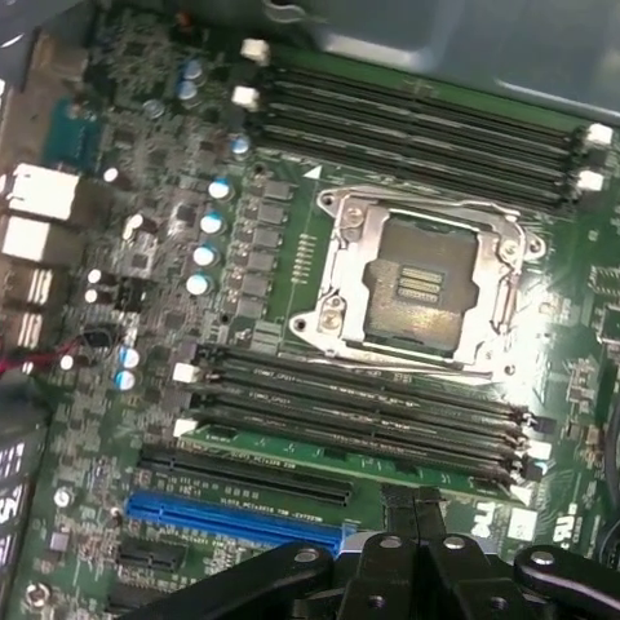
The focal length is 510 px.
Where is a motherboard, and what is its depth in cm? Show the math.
Position in the image: (357, 280)
Edge pixels: (18, 299), (603, 428)
Size in pixels = sqrt((603 - 18)^2 + (428 - 299)^2) = 599 px
Physical size: about 25.4 cm
Distance from the camera = focal length * physical size / size in pixels = 510 * 25.4 / 599 = 21.6 cm
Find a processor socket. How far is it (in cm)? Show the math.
Position in the image: (420, 278)
Edge pixels: (405, 367), (430, 199)
Size in pixels = sqrt((430 - 405)^2 + (367 - 199)^2) = 170 px
Physical size: about 7.4 cm
Distance from the camera = focal length * physical size / size in pixels = 510 * 7.4 / 170 = 22.2 cm
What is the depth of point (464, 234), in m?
0.23
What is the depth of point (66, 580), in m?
0.22
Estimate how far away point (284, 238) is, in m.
0.22
